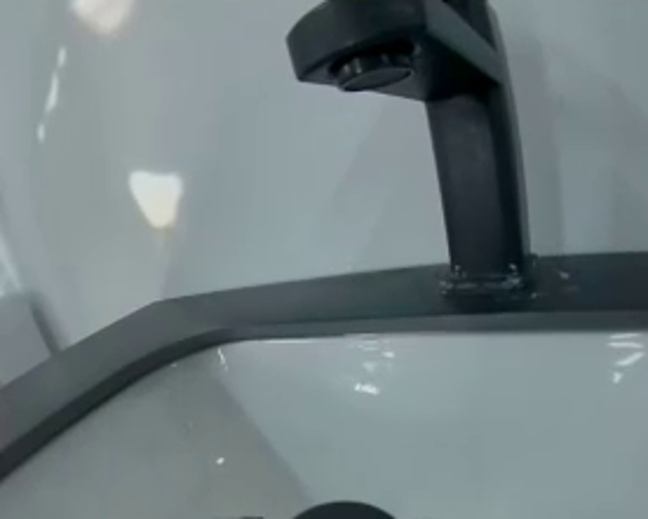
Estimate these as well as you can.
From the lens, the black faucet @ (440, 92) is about 154mm away.
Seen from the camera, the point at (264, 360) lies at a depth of 227mm.
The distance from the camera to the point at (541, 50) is 202mm.
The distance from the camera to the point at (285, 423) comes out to 217mm.
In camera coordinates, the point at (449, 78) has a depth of 134mm.
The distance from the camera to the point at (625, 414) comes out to 121mm.
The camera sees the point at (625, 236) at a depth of 203mm.
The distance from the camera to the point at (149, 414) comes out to 206mm.
